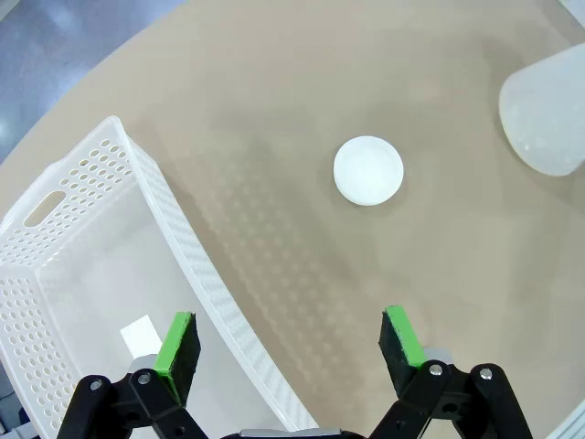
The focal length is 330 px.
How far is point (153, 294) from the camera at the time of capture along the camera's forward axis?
0.847 ft

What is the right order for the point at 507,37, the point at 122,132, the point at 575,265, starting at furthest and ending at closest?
1. the point at 507,37
2. the point at 575,265
3. the point at 122,132

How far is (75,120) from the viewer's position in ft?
0.973

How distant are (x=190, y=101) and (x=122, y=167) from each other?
8.7cm

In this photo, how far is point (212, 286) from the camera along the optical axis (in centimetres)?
22.9

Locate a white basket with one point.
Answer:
[211,286]

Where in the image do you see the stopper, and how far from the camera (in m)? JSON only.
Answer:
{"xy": [367, 171], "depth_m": 0.247}

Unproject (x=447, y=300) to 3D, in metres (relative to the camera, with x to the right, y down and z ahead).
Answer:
(0.122, 0.059, 0.236)

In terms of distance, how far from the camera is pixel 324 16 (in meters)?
0.279

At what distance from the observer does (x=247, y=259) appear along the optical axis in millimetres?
256

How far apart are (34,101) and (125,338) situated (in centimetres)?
185.8

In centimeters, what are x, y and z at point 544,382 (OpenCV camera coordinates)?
(23.1, 14.3, 21.3)

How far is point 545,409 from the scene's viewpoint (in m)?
0.208

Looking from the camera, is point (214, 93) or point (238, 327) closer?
point (238, 327)

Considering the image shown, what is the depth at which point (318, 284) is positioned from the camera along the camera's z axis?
0.248 meters

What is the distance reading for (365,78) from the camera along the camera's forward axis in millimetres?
266

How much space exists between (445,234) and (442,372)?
171 mm

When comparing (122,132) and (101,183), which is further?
(101,183)

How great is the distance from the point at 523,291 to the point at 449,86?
0.191 meters
